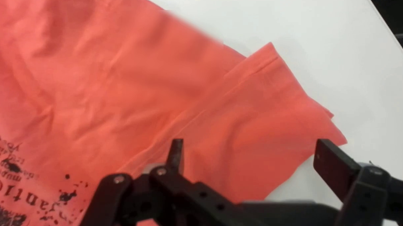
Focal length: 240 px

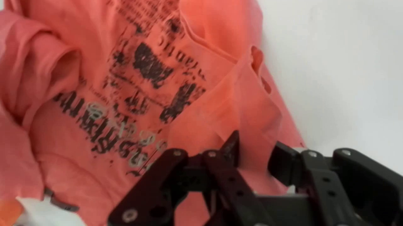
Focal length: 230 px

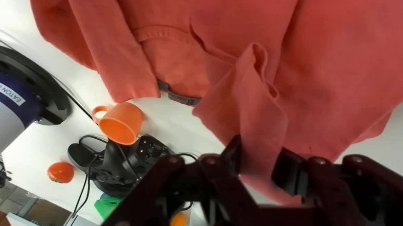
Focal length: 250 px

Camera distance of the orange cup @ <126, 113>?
approx. 13 in

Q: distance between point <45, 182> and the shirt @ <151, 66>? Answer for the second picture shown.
approx. 10 in

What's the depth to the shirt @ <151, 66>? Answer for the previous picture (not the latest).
approx. 10 in

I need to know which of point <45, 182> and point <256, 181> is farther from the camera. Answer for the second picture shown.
point <45, 182>

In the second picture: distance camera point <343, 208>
approx. 3 in

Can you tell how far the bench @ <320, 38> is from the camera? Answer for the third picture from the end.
approx. 7 in

